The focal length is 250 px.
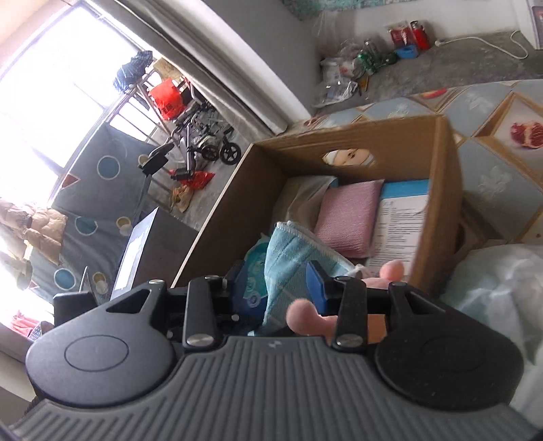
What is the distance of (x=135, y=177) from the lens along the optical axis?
2074 millimetres

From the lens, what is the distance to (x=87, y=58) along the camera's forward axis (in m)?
1.808

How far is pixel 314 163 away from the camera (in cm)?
36.2

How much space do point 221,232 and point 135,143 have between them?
7.182 ft

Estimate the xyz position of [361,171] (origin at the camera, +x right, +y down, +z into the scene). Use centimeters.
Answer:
(11.3, -4.8, 32.0)

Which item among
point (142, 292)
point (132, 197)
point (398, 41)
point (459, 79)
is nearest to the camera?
point (142, 292)

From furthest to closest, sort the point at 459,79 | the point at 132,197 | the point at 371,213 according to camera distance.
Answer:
the point at 132,197 > the point at 459,79 > the point at 371,213

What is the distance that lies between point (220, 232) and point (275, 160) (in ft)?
0.470

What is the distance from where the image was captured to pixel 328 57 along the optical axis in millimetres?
1521

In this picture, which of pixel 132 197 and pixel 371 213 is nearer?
pixel 371 213

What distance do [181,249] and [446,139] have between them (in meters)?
1.306

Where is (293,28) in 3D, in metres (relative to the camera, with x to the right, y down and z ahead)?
(0.118, -1.189, 1.382)

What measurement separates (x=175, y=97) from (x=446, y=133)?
6.671 feet

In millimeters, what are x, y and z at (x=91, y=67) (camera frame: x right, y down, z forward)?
(-1947, -1485, 1856)

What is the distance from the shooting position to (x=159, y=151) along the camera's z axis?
5.826 feet

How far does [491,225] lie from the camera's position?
0.686 ft

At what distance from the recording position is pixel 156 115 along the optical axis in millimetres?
2052

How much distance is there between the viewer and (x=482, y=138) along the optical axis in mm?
261

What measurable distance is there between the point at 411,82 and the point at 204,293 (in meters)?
1.437

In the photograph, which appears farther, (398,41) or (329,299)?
(398,41)

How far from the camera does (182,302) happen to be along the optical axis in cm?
8.3

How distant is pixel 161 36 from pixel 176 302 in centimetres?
159.4

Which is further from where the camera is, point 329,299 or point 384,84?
point 384,84
